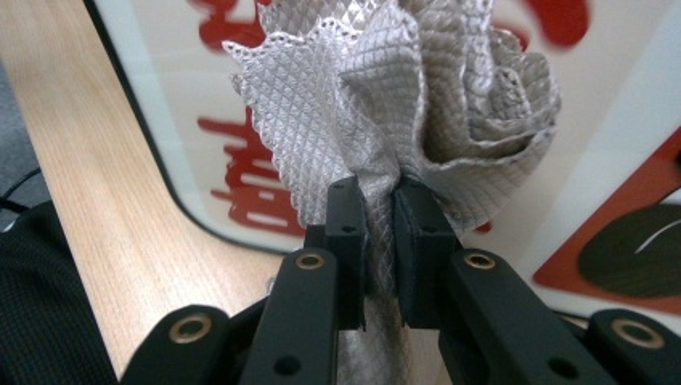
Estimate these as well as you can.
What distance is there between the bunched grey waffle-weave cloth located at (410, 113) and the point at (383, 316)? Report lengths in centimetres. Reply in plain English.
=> Around 5.1 centimeters.
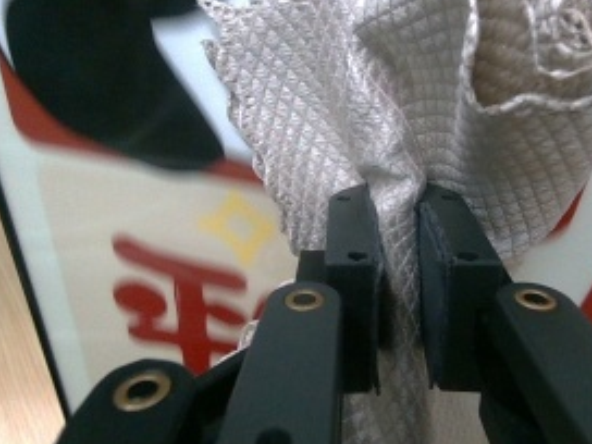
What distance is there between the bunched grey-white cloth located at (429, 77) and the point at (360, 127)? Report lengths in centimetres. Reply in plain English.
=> Around 1.6 centimeters.
